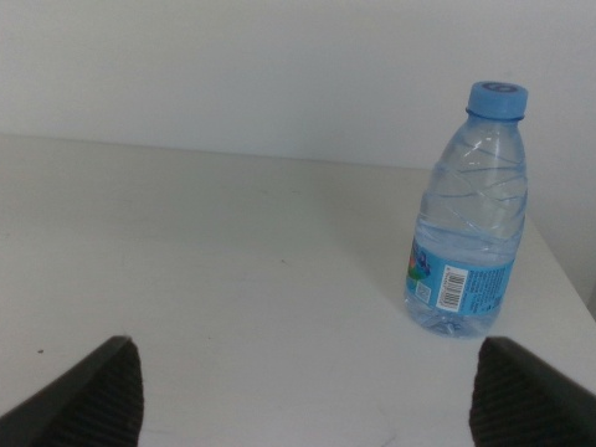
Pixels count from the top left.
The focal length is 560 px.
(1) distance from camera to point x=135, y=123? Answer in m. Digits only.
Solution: 0.647
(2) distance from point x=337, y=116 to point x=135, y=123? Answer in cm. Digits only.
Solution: 23.2
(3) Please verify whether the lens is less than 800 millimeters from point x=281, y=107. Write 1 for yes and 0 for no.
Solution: 1
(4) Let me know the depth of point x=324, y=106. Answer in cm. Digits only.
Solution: 63.0
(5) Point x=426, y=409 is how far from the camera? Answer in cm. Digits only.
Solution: 33.3
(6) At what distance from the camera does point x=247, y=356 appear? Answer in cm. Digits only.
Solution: 36.0
